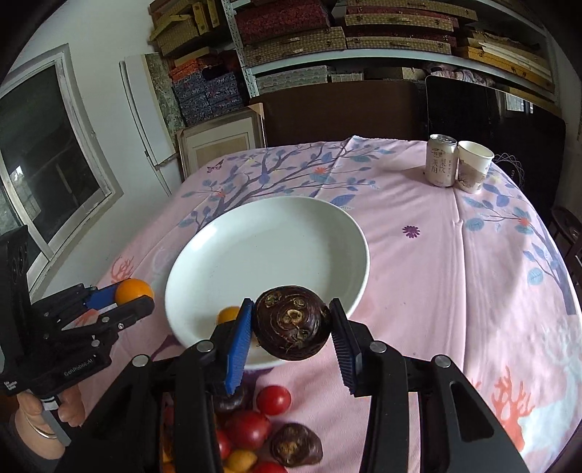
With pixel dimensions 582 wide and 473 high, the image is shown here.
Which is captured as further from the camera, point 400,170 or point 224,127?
point 224,127

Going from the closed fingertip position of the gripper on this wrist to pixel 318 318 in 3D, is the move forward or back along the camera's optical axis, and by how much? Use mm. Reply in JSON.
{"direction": "back", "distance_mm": 19}

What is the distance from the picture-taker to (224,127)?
3.755 ft

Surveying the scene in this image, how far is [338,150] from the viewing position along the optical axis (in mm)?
511

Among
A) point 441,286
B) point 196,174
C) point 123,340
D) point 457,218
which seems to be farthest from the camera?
point 196,174

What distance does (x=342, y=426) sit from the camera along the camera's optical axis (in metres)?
0.142

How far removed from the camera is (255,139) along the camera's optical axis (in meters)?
1.135

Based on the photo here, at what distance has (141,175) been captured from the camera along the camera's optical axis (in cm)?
112.8

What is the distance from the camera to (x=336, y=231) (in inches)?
11.17

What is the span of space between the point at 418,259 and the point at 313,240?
0.142 metres

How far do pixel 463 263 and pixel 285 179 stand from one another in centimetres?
37.5

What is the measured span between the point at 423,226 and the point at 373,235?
7.9cm

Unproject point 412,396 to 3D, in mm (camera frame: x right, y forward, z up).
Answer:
(105, 144, -130)

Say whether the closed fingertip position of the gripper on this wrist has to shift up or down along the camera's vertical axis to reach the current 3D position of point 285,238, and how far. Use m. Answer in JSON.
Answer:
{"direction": "up", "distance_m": 0.051}

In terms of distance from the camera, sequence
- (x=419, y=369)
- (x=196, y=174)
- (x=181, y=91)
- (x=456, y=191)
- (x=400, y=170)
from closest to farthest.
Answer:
1. (x=419, y=369)
2. (x=456, y=191)
3. (x=400, y=170)
4. (x=196, y=174)
5. (x=181, y=91)

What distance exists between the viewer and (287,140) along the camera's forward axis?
3.741 ft

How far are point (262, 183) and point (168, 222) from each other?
0.757 ft

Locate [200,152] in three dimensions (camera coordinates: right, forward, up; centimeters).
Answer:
(-60.1, 127.1, 61.9)

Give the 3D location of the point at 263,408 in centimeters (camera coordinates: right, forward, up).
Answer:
(-2.5, 15.2, -13.4)

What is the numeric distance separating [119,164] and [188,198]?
0.976 m

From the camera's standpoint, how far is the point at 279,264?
0.289 metres

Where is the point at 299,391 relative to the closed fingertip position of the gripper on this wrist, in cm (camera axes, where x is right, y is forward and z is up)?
(0.5, 4.6, -9.5)

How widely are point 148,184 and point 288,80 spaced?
106.3 centimetres

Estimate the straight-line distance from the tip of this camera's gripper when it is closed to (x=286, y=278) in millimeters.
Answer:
141

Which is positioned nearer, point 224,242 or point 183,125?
point 224,242

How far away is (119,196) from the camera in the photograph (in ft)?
3.356

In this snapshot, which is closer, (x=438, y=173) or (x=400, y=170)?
(x=438, y=173)
